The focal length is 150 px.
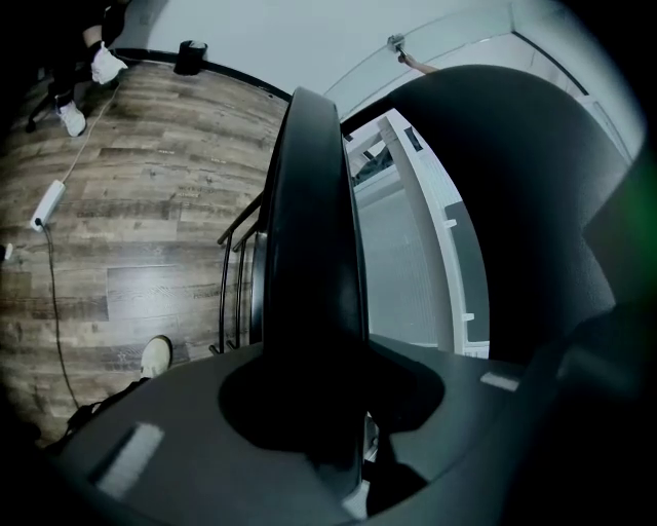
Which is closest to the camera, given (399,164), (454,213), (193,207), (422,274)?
(399,164)

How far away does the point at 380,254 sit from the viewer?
108.9 centimetres

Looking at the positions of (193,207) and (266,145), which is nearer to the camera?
(193,207)

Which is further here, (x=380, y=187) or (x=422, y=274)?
(x=380, y=187)

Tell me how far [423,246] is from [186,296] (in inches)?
34.26

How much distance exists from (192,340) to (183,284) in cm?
23.5

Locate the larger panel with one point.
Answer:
(525, 194)

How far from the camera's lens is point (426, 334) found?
2.808ft

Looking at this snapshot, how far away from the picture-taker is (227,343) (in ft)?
1.837

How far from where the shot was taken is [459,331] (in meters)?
0.300

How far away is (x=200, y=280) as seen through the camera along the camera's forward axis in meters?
0.549

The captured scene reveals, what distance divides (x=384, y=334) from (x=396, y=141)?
3.908ft

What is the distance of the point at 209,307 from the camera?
55.3 cm

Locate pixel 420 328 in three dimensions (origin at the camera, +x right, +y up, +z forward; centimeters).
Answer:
(61.5, -44.7, 88.9)

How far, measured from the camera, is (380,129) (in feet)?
1.443

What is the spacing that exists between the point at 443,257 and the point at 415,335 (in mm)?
842

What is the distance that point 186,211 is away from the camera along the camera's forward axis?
1.773 ft

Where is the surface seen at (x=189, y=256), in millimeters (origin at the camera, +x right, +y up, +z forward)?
(-587, 19, 531)
